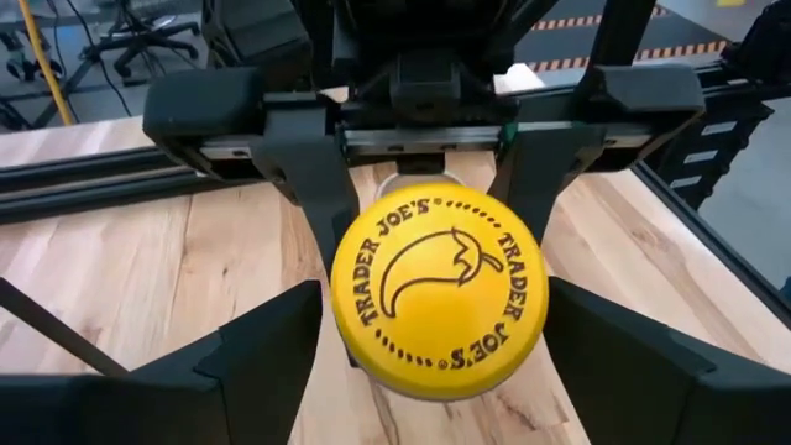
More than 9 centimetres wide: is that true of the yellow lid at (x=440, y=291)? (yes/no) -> no
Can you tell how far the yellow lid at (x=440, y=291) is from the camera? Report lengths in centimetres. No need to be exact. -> 9 centimetres
